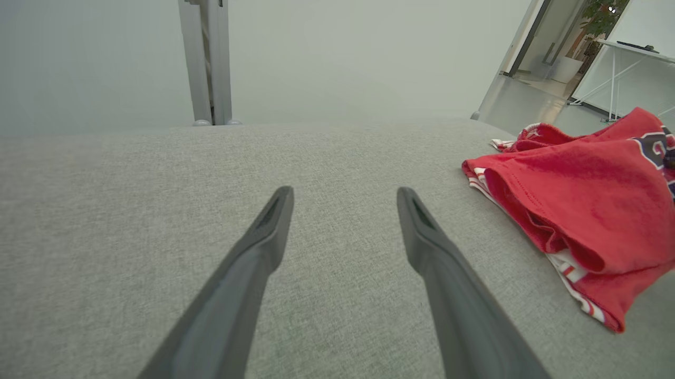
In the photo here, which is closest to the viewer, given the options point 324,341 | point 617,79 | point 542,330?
point 324,341

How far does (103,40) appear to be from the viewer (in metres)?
0.400

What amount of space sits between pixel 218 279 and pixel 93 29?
0.556 m

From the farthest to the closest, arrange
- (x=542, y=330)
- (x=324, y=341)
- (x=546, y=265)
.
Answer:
(x=546, y=265) > (x=542, y=330) > (x=324, y=341)

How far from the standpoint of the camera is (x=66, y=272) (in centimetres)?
13.1

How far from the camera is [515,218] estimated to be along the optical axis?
0.240 metres

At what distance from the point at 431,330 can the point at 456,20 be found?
33.32 inches

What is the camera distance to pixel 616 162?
224 millimetres

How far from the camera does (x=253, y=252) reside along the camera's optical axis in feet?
0.249

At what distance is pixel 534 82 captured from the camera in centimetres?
351.8

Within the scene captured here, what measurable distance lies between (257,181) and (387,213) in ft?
0.373

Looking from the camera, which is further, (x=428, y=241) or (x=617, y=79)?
(x=617, y=79)

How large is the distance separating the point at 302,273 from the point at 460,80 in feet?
3.088

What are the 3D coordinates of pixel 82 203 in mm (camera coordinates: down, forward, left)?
(16, 168, 177)

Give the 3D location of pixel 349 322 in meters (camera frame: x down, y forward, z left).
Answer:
(0.079, 0.141, -0.006)

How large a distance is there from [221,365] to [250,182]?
17.3 centimetres

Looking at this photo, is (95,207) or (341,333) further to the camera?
(95,207)

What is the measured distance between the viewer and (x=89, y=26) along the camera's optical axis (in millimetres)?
382

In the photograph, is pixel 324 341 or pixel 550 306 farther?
pixel 550 306

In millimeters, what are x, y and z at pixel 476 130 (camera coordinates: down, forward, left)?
(-92, 469, -254)

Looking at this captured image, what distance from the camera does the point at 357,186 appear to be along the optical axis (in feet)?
0.785

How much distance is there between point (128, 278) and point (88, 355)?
0.039 m

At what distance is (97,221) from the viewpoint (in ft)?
0.523
